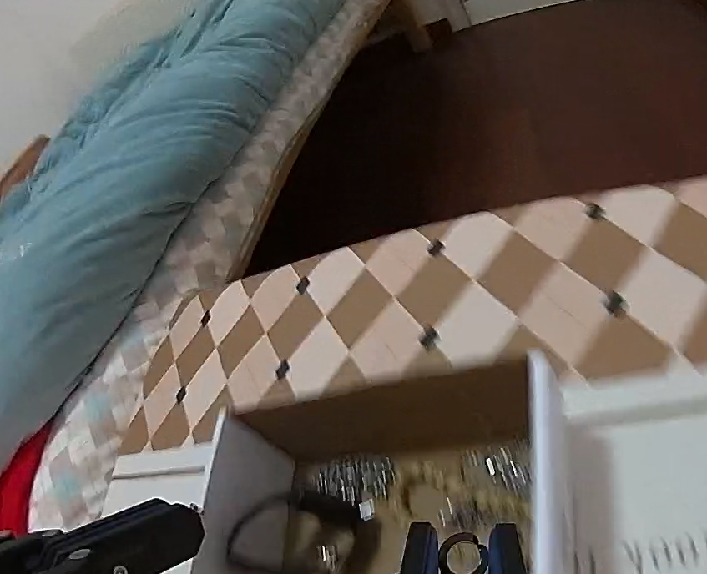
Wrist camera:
Find the distance between the spot at column 349, row 88 and the spot at column 422, row 231.
(A) 34.2 inches (B) 70.4 inches

(B) 70.4 inches

how much behind the spot at column 422, row 231 is the spot at column 522, row 59
(A) 44.6 inches (B) 73.6 inches

(A) 44.6 inches

camera to the spot at column 62, row 308 longer than camera to the spot at column 542, row 408?
(A) No (B) Yes

(B) Yes

Say the depth of the spot at column 349, row 88.
(A) 47.4 inches (B) 79.2 inches

(B) 79.2 inches

depth from camera for the spot at column 600, row 504
(A) 17.2 inches (B) 3.8 inches (C) 36.8 inches (D) 8.1 inches

(D) 8.1 inches

Is the separation between the spot at column 165, row 119 and the camera under 50 inches?
(A) No (B) Yes

(B) Yes

What's the distance between the spot at column 62, row 308 and the spot at column 600, row 504?
(A) 82.7 inches (B) 20.2 inches (C) 51.6 inches (D) 32.3 inches

(B) 20.2 inches

